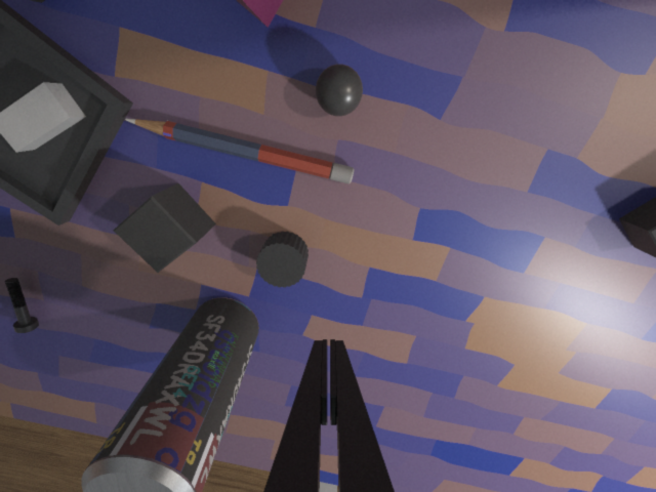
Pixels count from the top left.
* **closer to fingertips, the cube at [165, 227] vs the bolt at [21, 308]:** cube
* **the ball at [338, 89] from gripper fingertips (centimeters):** 13.4
* **planar TCP move to the pencil at [248, 150] (centimeters; positive means right and down):** [-5.0, -5.9]
